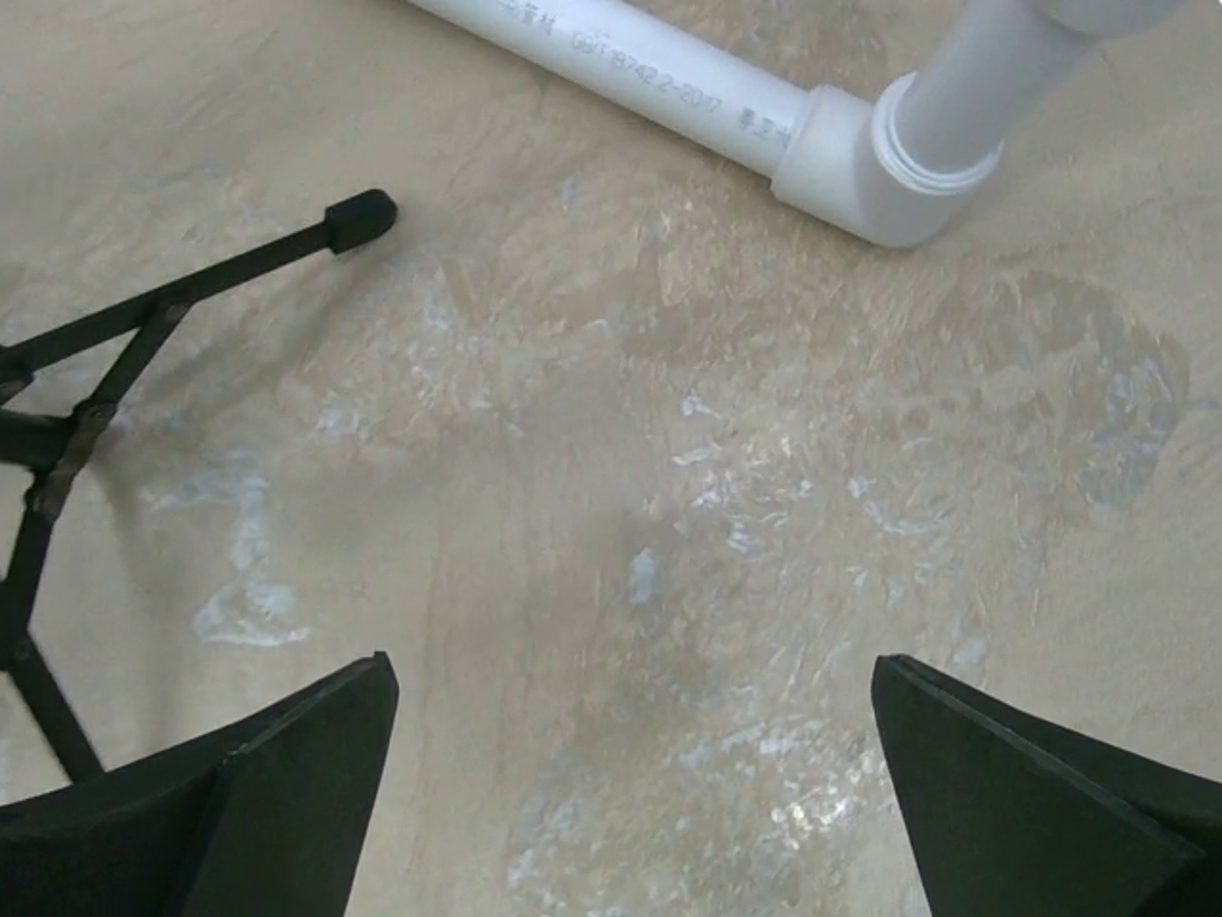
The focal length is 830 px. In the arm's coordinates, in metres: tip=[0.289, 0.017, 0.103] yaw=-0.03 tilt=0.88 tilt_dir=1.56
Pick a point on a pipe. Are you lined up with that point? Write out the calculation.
Pipe: pixel (883, 163)
Spot straight below the gripper: (640, 642)
Error right in the picture ≈ 0.061 m
Error up in the picture ≈ 0.119 m
Picture right, in the arm's axes = (cos(yaw), sin(yaw)) = (cos(-0.03), sin(-0.03)) = (1.000, -0.030)
Picture up, in the arm's axes = (-sin(yaw), cos(yaw)) = (0.030, 1.000)
Move = error right · picture right + error up · picture up = 0.061 · (1.000, -0.030) + 0.119 · (0.030, 1.000) = (0.065, 0.117) m
Target = tip + move = (0.289, 0.017) + (0.065, 0.117) = (0.354, 0.134) m
Distance to move = √(0.065² + 0.117²) = 0.134 m
Lined up (within 0.02 m)? 0.134 ≥ 0.02, so no
